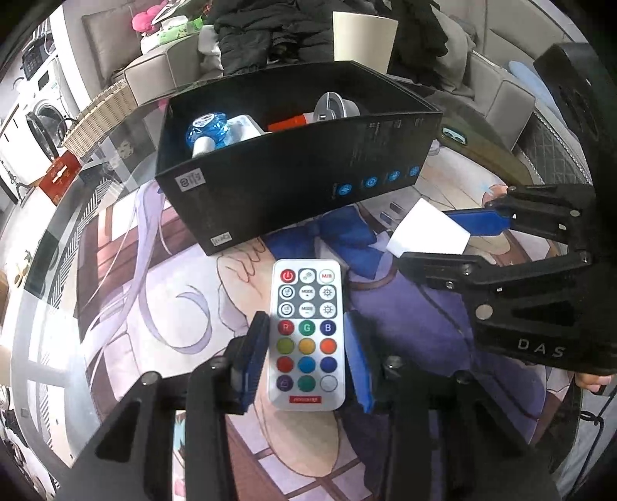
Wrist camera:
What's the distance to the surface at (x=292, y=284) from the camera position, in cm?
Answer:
About 13.1 cm.
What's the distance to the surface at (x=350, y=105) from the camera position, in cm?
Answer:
About 15.4 cm.
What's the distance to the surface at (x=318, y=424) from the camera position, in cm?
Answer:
About 10.1 cm.
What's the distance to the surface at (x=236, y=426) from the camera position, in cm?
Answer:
About 9.9 cm.
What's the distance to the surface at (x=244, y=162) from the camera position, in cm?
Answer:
About 10.2 cm.
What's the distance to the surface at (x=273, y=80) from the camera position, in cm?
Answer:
About 16.0 cm.
